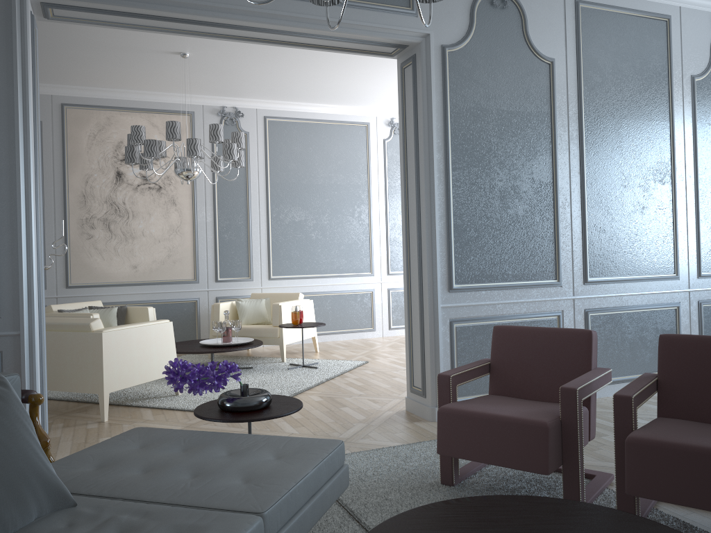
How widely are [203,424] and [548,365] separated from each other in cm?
206

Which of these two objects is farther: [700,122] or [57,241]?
[57,241]

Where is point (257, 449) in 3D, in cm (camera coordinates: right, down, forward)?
(-30, 60, 191)

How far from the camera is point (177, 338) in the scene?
6509 millimetres

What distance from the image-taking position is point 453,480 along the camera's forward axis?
2500mm

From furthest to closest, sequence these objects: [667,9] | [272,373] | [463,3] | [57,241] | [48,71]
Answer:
[57,241] → [48,71] → [272,373] → [667,9] → [463,3]

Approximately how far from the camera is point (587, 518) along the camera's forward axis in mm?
1642

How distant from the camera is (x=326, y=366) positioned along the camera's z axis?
5438 millimetres

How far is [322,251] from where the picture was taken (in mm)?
7146

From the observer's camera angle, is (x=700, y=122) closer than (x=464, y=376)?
No

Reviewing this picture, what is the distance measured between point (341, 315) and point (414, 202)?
12.2 feet

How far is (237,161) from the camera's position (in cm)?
536

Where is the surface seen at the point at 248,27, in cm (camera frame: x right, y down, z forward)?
(-56, -120, 324)

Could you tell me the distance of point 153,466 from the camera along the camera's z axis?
1.79 meters

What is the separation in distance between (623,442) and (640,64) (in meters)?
3.04

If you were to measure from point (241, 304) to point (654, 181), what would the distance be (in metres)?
3.88

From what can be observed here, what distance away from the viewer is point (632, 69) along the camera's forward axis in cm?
415

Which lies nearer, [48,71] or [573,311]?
[573,311]

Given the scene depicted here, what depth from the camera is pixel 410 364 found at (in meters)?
3.75

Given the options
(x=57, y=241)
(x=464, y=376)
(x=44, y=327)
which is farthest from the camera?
(x=57, y=241)

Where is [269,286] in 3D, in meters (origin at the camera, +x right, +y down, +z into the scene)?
(-0.97, 0.35, 6.89)

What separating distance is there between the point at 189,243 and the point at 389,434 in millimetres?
3964

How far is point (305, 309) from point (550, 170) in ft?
10.1
